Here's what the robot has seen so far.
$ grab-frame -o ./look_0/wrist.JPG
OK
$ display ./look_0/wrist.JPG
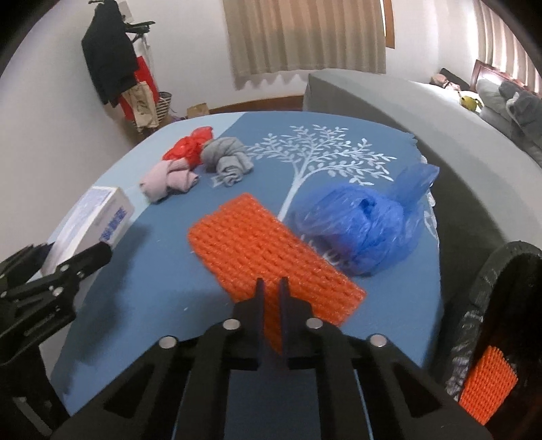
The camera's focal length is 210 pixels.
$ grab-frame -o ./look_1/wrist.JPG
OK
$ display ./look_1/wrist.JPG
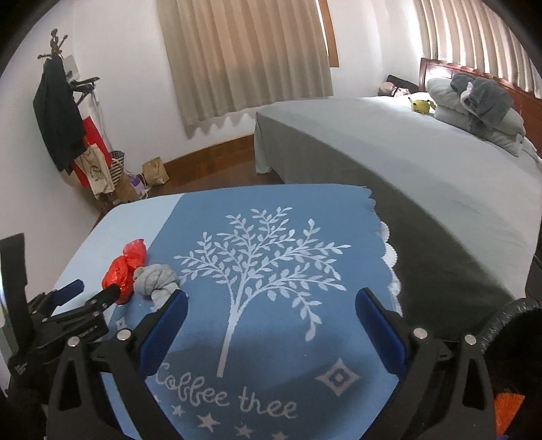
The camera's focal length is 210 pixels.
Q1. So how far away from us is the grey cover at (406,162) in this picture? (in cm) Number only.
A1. 44.6

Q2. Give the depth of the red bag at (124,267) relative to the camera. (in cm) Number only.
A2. 20.3

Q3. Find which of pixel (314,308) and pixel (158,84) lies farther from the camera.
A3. pixel (158,84)

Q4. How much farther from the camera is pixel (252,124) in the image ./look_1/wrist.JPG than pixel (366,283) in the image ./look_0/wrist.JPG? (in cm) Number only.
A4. 176.6

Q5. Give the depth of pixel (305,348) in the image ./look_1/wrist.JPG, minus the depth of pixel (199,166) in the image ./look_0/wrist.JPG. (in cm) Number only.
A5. -11.8

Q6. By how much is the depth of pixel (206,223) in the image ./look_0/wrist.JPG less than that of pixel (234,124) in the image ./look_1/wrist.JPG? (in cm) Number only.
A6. 168.1

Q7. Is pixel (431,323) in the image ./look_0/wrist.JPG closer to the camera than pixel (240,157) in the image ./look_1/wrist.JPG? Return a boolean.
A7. True

